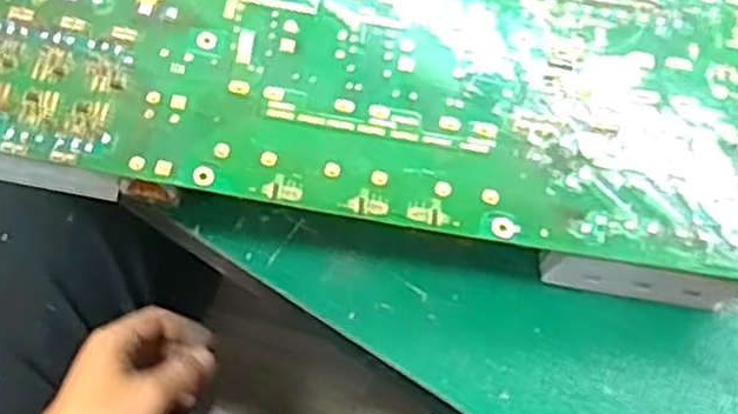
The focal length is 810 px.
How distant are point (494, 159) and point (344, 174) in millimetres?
60

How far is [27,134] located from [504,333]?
0.198 m

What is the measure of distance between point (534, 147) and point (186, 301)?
86.3 centimetres

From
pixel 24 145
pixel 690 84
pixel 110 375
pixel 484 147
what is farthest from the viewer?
pixel 110 375

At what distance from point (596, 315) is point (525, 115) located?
0.083m

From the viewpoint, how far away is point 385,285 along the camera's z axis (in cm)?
33.4

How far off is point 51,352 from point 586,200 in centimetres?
33.0

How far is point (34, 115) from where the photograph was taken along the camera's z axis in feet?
0.945

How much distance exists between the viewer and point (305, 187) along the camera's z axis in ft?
0.990

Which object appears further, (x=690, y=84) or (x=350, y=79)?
(x=690, y=84)

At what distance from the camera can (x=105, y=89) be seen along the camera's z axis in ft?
0.981

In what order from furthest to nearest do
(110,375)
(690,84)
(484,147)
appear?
(110,375), (690,84), (484,147)

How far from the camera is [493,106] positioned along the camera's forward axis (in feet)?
1.100

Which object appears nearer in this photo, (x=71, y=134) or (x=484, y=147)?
(x=71, y=134)

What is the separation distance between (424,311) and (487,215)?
0.048 m

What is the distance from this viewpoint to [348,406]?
43.54 inches

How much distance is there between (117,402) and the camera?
0.452 meters

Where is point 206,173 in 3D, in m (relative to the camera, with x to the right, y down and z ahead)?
(-0.061, -0.012, 0.295)

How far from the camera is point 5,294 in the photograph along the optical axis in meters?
0.491

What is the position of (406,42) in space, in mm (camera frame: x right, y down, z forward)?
(14, -69, 342)

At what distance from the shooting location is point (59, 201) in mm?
533

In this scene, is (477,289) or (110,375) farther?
(110,375)

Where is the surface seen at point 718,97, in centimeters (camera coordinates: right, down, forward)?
(14.0, -4.6, 36.2)
